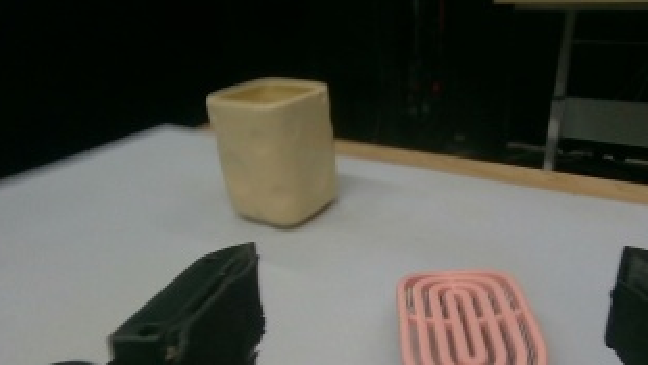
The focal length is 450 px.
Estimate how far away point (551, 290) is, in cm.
31.7
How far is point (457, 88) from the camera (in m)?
1.829
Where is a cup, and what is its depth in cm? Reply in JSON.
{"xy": [267, 111], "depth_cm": 34.5}
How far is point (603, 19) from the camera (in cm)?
148.4
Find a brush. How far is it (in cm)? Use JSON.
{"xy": [471, 338], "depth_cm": 23.9}
